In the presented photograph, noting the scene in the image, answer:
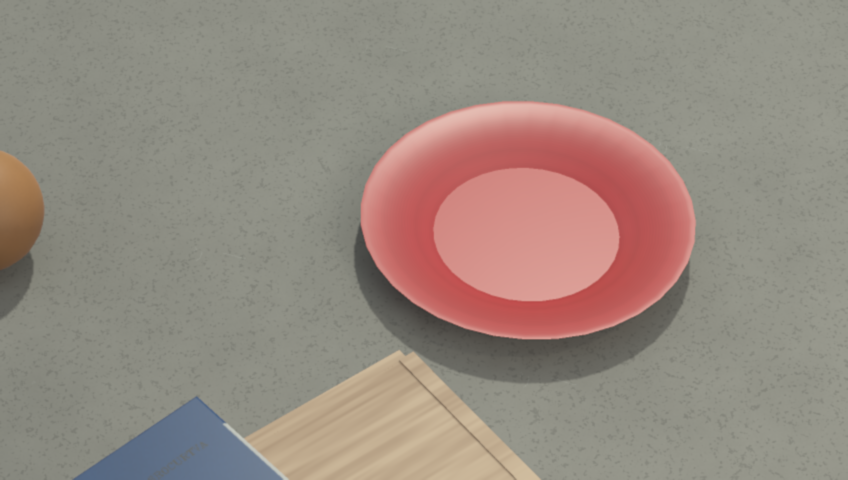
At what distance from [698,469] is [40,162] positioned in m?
0.350

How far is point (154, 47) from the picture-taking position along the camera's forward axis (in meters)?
0.985

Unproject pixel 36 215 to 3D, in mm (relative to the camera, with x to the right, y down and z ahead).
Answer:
(-172, -11, 854)

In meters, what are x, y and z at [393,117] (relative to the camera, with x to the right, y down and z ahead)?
(-0.015, -0.061, 0.951)

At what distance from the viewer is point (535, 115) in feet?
3.057

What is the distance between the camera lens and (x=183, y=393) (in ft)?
2.713

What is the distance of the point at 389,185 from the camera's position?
35.33 inches

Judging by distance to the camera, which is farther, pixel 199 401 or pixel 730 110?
pixel 730 110

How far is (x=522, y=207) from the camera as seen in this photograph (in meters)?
0.903

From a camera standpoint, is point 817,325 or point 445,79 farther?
point 445,79

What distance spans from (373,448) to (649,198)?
35.6 cm

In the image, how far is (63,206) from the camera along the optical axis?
905 mm

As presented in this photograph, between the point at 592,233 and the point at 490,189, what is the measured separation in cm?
5.5

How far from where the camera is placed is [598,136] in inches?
36.36

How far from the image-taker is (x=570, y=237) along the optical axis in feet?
2.921

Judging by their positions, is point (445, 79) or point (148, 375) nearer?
point (148, 375)

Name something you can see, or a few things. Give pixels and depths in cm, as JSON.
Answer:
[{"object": "plate", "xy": [528, 220], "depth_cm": 89.7}]

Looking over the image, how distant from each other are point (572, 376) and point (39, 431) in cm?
23.0
